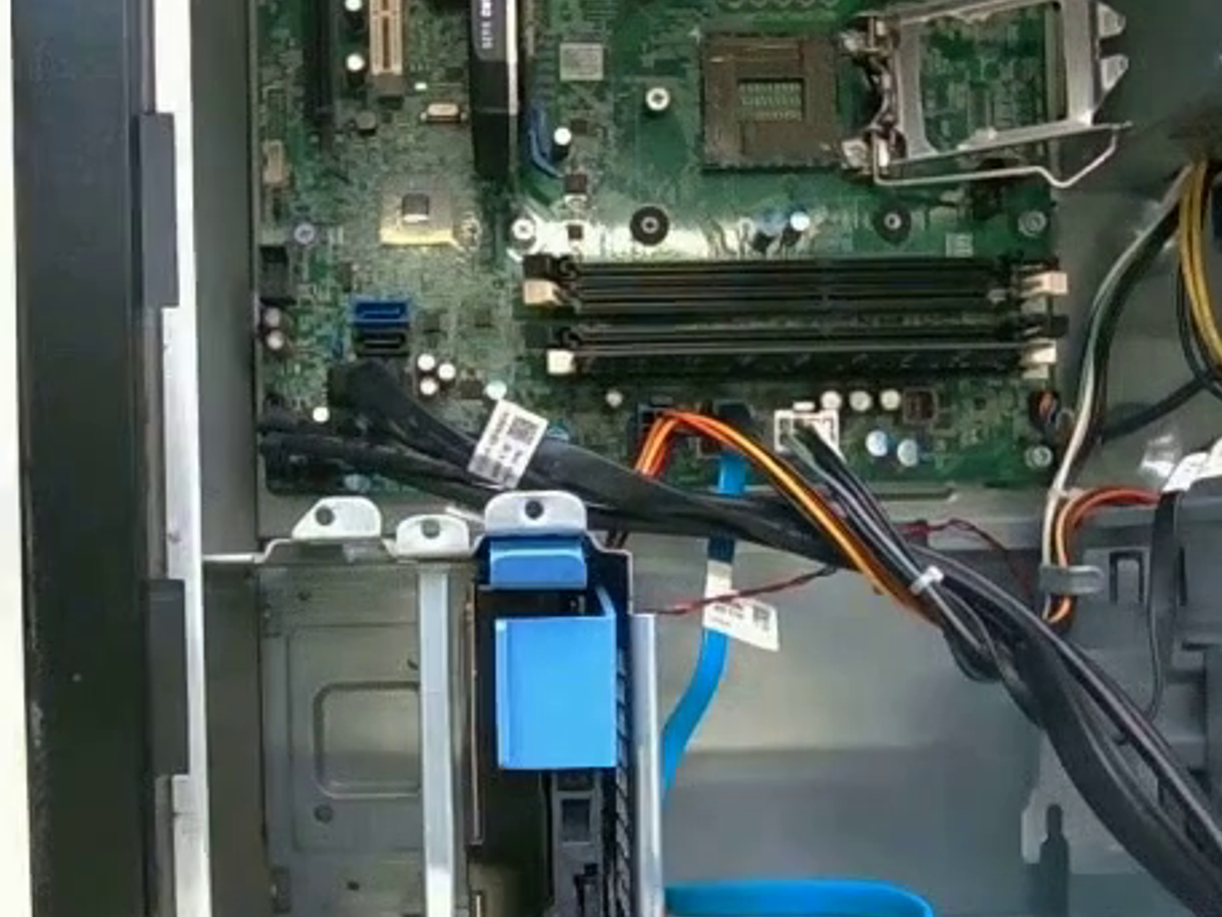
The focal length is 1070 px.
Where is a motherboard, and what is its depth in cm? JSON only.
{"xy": [585, 178], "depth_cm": 32.2}
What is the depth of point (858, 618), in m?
0.34
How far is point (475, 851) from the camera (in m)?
0.19
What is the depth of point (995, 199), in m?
0.32
